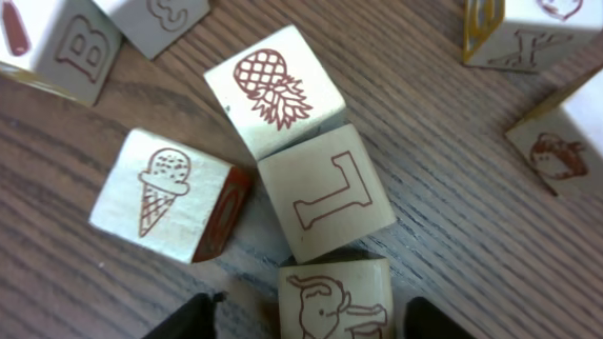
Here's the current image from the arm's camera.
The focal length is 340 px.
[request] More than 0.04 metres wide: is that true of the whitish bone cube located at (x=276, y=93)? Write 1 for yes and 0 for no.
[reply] 0
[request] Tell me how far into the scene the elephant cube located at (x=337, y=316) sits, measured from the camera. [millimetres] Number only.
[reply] 87
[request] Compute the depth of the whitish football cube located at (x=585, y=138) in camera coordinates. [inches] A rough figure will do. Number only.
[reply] 4
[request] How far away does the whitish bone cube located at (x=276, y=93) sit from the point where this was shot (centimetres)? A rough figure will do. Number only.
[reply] 9
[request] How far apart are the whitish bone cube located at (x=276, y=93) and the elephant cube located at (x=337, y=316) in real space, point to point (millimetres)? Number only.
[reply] 62
